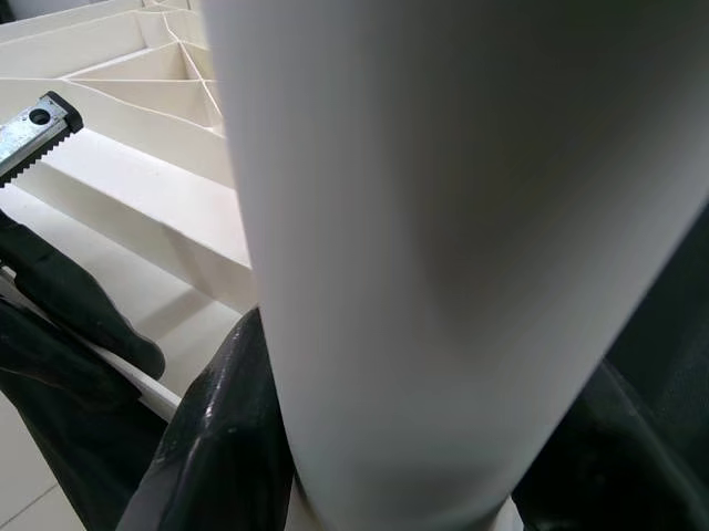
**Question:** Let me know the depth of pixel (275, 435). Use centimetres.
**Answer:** approximately 6.0 centimetres

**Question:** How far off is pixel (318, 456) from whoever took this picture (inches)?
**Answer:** approximately 2.4 inches

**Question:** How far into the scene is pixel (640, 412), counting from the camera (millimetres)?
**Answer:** approximately 62 millimetres

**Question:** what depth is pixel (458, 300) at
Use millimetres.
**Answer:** approximately 55 millimetres

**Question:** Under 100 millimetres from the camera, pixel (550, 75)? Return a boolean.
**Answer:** true

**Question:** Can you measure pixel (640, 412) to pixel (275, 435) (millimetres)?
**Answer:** approximately 50 millimetres

